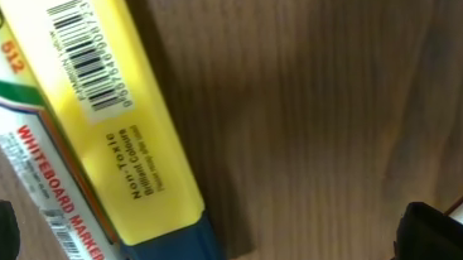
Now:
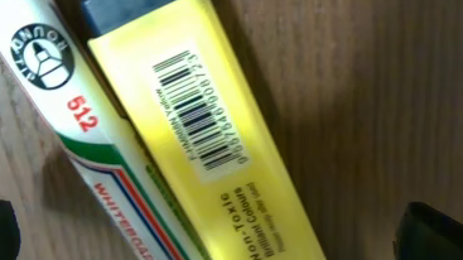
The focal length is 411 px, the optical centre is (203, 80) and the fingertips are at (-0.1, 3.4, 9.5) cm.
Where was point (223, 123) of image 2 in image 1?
[111, 68]
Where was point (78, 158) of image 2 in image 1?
[1, 99]
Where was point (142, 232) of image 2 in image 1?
[62, 174]
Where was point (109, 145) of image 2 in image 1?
[33, 87]
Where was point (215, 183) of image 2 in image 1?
[101, 123]
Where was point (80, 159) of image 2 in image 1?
[3, 101]
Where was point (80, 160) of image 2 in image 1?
[3, 102]
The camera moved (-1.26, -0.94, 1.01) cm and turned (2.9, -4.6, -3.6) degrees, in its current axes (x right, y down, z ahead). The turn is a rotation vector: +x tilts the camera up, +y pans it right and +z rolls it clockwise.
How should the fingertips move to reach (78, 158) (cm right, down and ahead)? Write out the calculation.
Match in image 1: (1, 99)
Lens distortion: small
Corrected for the turn = (1, 99) rotated by (-2.9, 4.6, 3.6) degrees = (39, 108)
Shift in y = 108 - 158 = -50 px
Pixels from centre = 108 - 80 = 28 px
Depth = (focal length · move down - pixels from centre · move ahead) / shift = (411 · (-0.94) - 28 · 1.01) / (-50) = (-386.34 - 28.28) / (-50) = -414.62 / (-50) = 8.3 cm
Right of the camera = (x - centre x) · depth / focal length = (78 - 203) · 8.3 / 411 = -2.5 cm
Down from the camera = (y - centre y) · depth / focal length = (158 - 80) · 8.3 / 411 = 1.6 cm
From the fingertips = (right, down, depth) - fingertips = (-2.5, 1.6, 8.3) - (-0.1, 3.4, 9.5) = (-2.4, -1.8, -1.2) cm
Would the fingertips close on that exact spot? no
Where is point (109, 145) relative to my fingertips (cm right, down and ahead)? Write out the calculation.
Match in image 1: (33, 87)
Lens distortion: small
Corrected for the turn = (33, 87) rotated by (-2.9, 4.6, 3.6) degrees = (70, 98)
Shift in y = 98 - 145 = -47 px
Pixels from centre = 98 - 80 = 18 px
Depth = (focal length · move down - pixels from centre · move ahead) / shift = (411 · (-0.94) - 18 · 1.01) / (-47) = (-386.34 - 18.18) / (-47) = -404.52 / (-47) = 8.6 cm
Right of the camera = (x - centre x) · depth / focal length = (109 - 203) · 8.6 / 411 = -2.0 cm
Down from the camera = (y - centre y) · depth / focal length = (145 - 80) · 8.6 / 411 = 1.4 cm
From the fingertips = (right, down, depth) - fingertips = (-2.0, 1.4, 8.6) - (-0.1, 3.4, 9.5) = (-1.9, -2.0, -0.9) cm
Would the fingertips close on that exact spot? no
